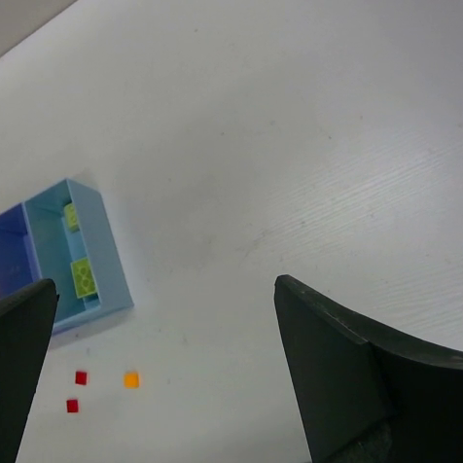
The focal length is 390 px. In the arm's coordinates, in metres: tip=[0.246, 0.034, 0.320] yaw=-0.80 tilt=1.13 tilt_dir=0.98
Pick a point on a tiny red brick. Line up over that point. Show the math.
Tiny red brick: at (82, 374)
Going straight down, the gripper lands at: (285, 305)
Offset right in the picture ≈ -0.268 m
Offset up in the picture ≈ -0.083 m
Picture right, in the arm's axes = (cos(yaw), sin(yaw)) = (cos(-0.80), sin(-0.80)) = (0.697, -0.717)
Picture up, in the arm's axes = (-sin(yaw), cos(yaw)) = (0.717, 0.697)
Move = offset right · picture right + offset up · picture up = -0.268 · (0.697, -0.717) + (-0.083) · (0.717, 0.697) = (-0.246, 0.134) m
New position = tip + move = (0.246, 0.034) + (-0.246, 0.134) = (0.000, 0.168) m
Length of the move = √((-0.246)² + 0.134²) = 0.280 m
Lined up before moving (within 0.02 m)? 0.280 ≥ 0.02, so no
